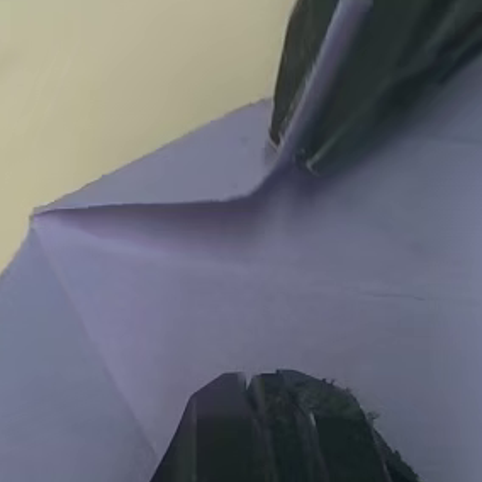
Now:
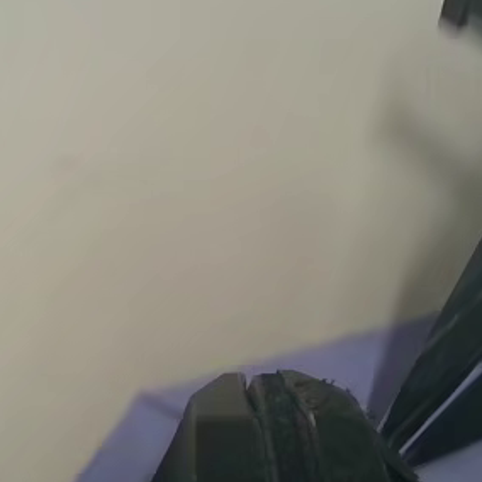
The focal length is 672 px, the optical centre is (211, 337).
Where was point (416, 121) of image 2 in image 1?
out of view
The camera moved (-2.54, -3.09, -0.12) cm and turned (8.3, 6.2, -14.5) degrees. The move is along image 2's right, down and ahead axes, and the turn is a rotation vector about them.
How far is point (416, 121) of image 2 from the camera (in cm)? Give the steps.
In image 1: out of view, so can't triangulate
Depth ≈ 17.5 cm
